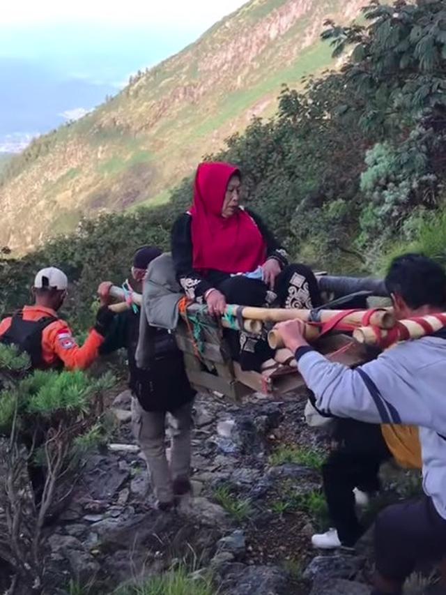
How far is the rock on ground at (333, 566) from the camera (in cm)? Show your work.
Opposite edges: (307, 566), (363, 565)
Physical size ≈ 27.5 cm
Size in the image = sqrt((363 - 307)^2 + (566 - 565)^2) = 56 px
Focal length ≈ 820 px
Distance = focal length * physical size / size in the image = 820 * 27.5 / 56 = 402.7 cm
